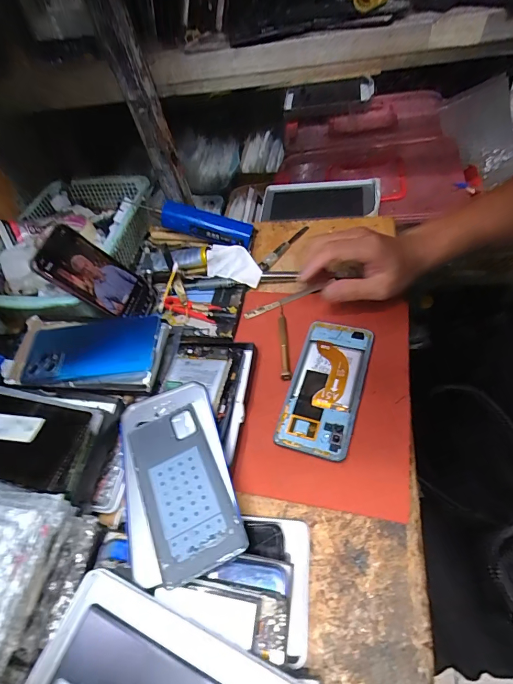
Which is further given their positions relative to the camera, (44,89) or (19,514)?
(44,89)

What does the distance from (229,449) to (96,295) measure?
246mm

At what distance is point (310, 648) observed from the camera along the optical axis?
29.2 cm

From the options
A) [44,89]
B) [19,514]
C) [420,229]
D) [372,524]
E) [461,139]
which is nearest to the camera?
[19,514]

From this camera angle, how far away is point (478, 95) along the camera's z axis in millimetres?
593

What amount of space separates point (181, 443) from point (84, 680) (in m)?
0.181

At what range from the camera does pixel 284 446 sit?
0.376 meters

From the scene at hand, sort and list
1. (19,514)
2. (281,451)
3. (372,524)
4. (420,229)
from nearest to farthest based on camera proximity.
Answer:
(19,514) → (372,524) → (281,451) → (420,229)

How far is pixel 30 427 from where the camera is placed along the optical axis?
34.0 cm

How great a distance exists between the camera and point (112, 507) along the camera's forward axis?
1.206 ft

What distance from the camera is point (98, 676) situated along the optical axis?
10.65 inches

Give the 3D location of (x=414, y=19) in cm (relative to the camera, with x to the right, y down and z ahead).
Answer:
(15.4, -31.3, 36.6)

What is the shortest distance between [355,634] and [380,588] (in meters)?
0.038

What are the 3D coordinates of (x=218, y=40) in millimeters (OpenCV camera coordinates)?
(-43, -339, 424)

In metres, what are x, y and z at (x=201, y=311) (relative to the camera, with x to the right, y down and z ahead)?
(-0.072, -0.040, 0.498)

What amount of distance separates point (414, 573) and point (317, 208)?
20.07 inches

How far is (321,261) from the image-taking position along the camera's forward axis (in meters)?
0.378

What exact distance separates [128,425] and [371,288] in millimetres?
293

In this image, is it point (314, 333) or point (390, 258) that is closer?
point (390, 258)

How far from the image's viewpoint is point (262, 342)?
45.9 centimetres

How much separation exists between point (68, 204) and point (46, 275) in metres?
0.245

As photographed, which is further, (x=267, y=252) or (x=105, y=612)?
(x=267, y=252)

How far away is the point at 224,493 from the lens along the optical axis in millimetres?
333
